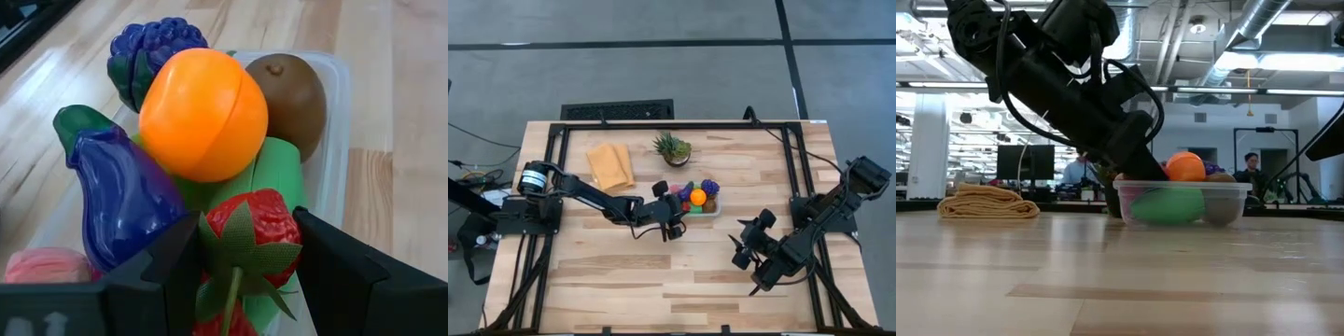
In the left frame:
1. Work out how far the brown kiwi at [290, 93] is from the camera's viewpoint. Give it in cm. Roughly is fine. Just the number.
14
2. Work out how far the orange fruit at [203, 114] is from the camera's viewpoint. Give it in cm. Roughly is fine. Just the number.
11
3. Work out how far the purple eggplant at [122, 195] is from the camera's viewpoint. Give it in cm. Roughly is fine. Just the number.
10
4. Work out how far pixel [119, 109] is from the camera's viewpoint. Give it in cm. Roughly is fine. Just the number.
26
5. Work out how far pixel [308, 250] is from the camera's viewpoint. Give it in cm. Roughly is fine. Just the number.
9
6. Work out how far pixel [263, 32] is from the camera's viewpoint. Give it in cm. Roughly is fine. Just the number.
30
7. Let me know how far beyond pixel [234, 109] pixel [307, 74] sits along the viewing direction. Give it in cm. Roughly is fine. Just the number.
4
